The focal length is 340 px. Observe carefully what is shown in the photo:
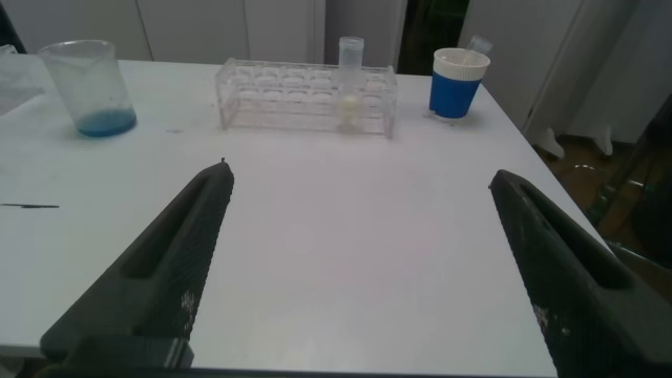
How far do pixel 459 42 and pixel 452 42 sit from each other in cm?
102.3

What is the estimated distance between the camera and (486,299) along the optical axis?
28.2 cm

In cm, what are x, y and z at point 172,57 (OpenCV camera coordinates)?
(-64.5, -54.3, 135.9)

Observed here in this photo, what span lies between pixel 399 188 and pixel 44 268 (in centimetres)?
34.5

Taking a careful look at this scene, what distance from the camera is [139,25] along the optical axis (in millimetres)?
1281

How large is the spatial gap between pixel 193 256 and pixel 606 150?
2.157m

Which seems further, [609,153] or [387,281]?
[609,153]

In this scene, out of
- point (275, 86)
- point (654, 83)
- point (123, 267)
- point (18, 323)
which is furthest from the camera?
point (654, 83)

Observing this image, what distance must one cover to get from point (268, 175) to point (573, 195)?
1.543m

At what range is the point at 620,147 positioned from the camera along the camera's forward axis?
1.762m

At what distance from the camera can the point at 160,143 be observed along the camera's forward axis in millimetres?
440

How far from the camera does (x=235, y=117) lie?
1.581 ft

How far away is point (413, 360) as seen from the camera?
243 millimetres

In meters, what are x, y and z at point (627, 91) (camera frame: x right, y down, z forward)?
(1.422, -0.487, 1.630)

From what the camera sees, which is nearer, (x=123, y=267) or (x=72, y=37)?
(x=123, y=267)

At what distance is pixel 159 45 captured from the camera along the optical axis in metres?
1.329

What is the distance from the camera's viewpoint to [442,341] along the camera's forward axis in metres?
0.254

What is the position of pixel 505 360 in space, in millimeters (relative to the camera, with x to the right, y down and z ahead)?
(125, 122, 245)

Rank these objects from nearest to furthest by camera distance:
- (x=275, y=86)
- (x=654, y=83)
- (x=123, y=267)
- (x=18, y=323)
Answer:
1. (x=123, y=267)
2. (x=18, y=323)
3. (x=275, y=86)
4. (x=654, y=83)

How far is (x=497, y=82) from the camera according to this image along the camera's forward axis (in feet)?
4.932

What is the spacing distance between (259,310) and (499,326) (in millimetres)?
188

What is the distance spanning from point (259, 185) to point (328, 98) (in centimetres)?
18.2

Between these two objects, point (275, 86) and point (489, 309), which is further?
point (275, 86)
